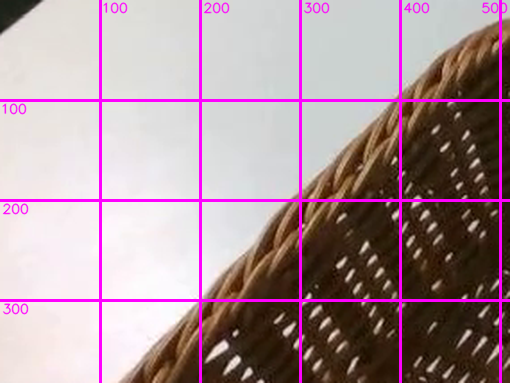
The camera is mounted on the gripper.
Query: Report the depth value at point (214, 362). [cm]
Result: 35
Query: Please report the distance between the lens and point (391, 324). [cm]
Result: 41
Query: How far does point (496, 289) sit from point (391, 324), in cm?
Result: 5
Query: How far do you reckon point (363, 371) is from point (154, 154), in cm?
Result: 25
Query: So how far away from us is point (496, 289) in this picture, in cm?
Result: 43
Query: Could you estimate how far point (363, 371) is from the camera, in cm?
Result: 41
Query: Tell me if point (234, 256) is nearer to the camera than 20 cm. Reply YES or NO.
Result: NO
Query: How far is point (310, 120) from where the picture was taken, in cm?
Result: 61
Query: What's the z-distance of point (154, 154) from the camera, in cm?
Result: 62
